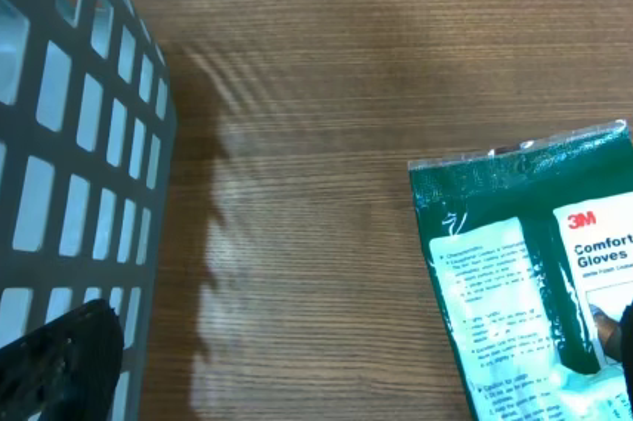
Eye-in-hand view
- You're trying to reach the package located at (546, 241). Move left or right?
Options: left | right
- right
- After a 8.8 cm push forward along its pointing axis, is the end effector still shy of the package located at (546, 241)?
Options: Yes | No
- Yes
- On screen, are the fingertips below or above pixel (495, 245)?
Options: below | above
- below
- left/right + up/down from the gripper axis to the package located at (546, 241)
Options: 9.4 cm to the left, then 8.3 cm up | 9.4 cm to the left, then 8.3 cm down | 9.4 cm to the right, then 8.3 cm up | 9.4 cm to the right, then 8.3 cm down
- 9.4 cm to the right, then 8.3 cm down
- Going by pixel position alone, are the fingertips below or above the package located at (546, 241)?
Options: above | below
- below
